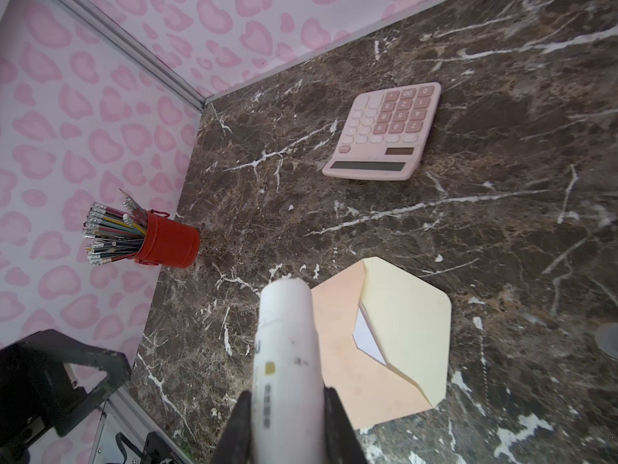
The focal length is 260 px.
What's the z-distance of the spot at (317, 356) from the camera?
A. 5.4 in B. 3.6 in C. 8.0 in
B
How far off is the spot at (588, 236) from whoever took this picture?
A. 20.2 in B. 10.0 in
B
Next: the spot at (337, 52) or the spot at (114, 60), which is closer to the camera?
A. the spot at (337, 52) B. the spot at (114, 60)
A
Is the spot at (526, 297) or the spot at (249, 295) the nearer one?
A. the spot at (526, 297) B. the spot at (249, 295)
A
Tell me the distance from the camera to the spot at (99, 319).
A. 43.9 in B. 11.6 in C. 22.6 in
C
